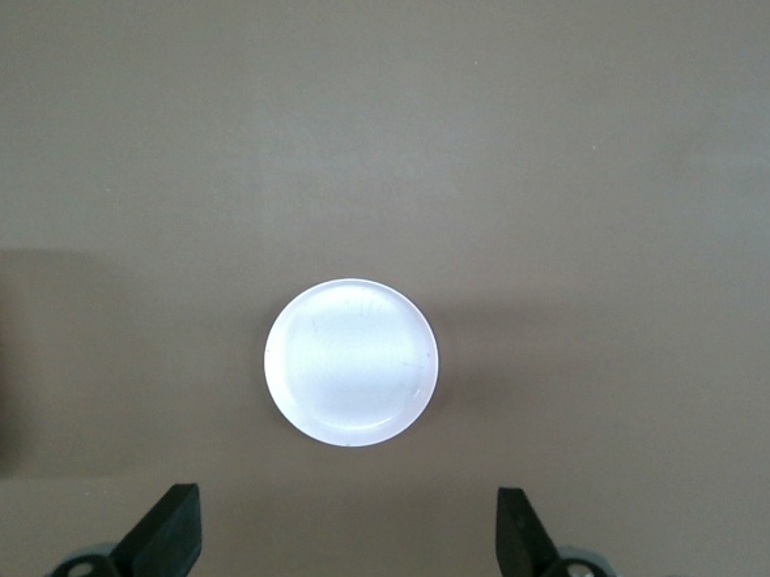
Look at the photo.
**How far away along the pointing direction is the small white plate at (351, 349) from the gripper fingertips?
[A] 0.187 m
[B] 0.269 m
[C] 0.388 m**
[C]

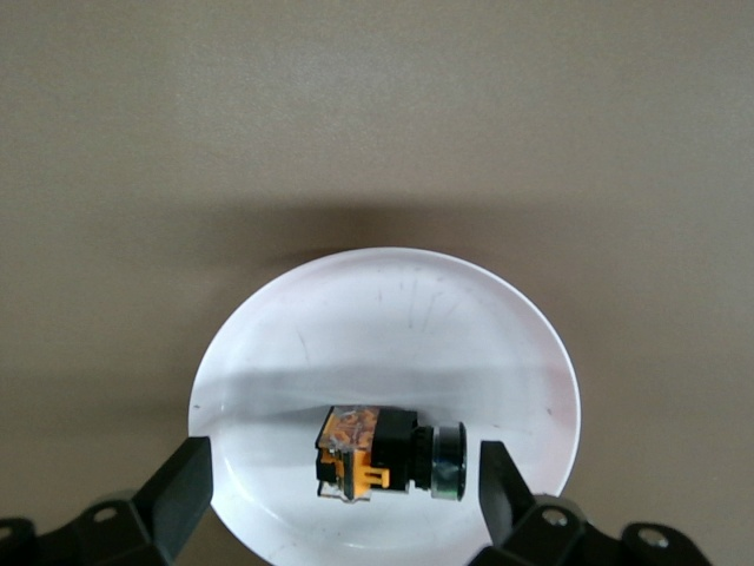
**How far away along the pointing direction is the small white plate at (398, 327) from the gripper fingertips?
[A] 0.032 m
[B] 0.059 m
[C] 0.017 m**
[B]

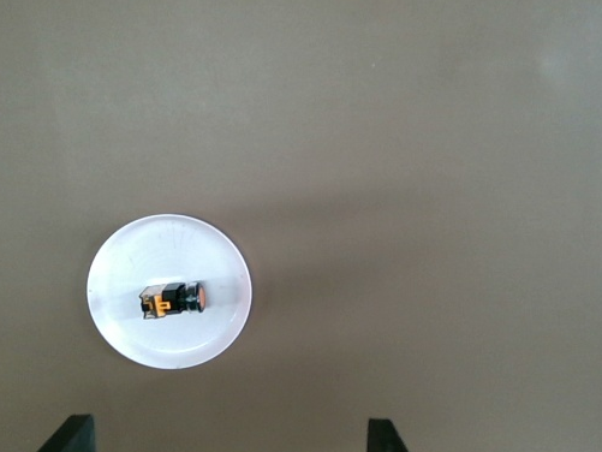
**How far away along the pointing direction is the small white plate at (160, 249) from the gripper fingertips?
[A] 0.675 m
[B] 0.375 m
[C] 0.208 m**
[B]

